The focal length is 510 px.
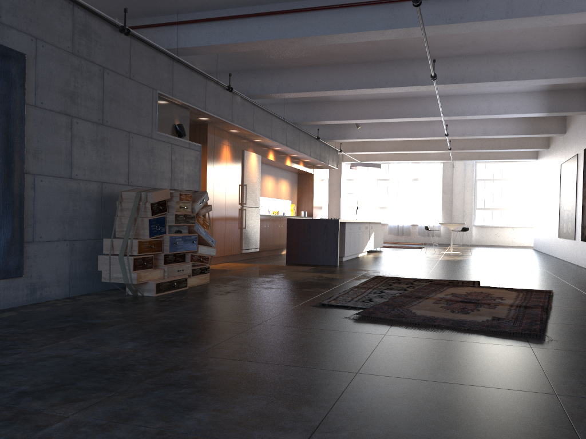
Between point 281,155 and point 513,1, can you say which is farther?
point 281,155

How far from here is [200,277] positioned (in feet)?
22.9

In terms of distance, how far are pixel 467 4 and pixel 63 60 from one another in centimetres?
486

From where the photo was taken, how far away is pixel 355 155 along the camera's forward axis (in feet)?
70.6

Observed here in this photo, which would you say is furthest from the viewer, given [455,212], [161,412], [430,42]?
[455,212]

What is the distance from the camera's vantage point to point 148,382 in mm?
2812

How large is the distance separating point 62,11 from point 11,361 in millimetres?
4051

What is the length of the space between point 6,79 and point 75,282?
226 centimetres

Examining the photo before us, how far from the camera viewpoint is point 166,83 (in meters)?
7.41

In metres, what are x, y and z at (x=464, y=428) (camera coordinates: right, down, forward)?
(0.67, 0.89, 2.26)

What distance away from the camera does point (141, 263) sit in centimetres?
585

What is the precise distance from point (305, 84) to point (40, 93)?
5688 mm

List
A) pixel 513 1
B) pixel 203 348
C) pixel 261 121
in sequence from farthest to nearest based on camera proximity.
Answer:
1. pixel 261 121
2. pixel 513 1
3. pixel 203 348

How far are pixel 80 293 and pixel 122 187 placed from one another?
1.47 m

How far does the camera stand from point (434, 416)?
2.40 m

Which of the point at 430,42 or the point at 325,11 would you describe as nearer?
the point at 325,11

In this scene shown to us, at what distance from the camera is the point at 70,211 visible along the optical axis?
18.6 feet

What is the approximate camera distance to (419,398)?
2639mm

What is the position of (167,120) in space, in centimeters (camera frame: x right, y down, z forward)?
(-222, -167, 765)

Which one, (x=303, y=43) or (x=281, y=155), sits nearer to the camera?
(x=303, y=43)

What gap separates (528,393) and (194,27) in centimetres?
681

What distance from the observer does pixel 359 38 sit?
7047 millimetres

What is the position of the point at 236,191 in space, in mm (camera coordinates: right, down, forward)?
(-1685, -833, 10870)
